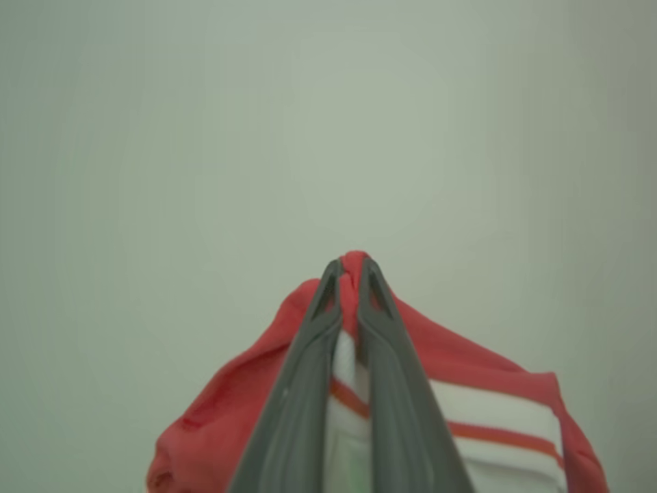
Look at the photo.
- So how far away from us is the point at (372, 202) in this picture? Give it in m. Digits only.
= 0.506
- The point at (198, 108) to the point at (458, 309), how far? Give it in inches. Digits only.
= 19.3
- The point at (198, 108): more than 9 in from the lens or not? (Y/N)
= Y.
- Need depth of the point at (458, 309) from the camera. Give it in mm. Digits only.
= 517
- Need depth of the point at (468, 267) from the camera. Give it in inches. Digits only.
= 20.8
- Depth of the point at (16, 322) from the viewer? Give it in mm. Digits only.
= 369
